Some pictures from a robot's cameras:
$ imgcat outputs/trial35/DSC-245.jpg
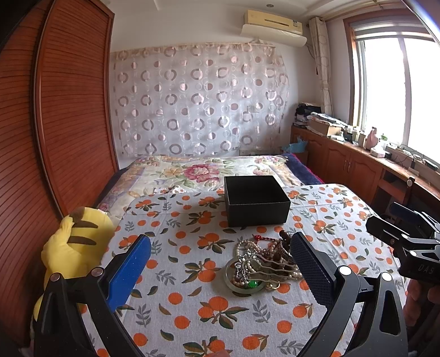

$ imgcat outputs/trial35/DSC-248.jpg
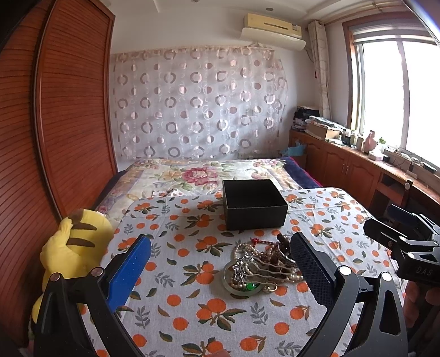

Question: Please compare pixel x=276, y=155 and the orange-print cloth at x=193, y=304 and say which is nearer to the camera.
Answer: The orange-print cloth at x=193, y=304.

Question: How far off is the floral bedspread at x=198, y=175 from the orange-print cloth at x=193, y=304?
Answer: Around 1102 mm.

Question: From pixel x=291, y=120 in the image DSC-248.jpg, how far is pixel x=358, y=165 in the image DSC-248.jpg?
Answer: Around 1283 mm.

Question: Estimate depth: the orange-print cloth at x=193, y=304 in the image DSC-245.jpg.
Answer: Around 193 mm.

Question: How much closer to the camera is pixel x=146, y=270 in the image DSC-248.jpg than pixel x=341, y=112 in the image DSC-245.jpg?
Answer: 1427 mm.

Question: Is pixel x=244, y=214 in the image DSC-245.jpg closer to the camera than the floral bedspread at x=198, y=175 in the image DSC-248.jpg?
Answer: Yes.

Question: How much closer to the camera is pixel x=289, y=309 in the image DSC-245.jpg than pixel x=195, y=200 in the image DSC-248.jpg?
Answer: 280 mm.

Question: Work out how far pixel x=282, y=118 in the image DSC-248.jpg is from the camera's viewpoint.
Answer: Around 2182 mm.

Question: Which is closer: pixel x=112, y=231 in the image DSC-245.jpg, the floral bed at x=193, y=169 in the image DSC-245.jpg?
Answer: Pixel x=112, y=231 in the image DSC-245.jpg.

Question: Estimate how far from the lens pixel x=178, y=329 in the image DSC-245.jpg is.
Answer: Around 155 mm.

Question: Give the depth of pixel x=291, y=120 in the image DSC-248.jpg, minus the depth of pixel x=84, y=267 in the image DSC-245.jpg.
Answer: 1907 mm.

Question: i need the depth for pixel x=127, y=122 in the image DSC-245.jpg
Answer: Around 1927 mm.

